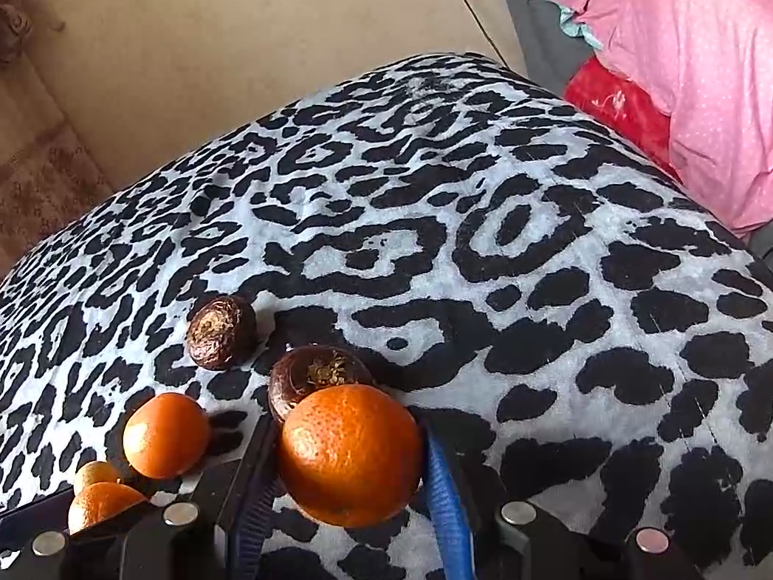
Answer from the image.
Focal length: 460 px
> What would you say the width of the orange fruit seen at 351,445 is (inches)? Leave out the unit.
1.4
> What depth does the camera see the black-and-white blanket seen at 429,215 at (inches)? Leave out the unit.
9.8
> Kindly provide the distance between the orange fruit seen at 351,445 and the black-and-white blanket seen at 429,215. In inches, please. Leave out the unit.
6.9
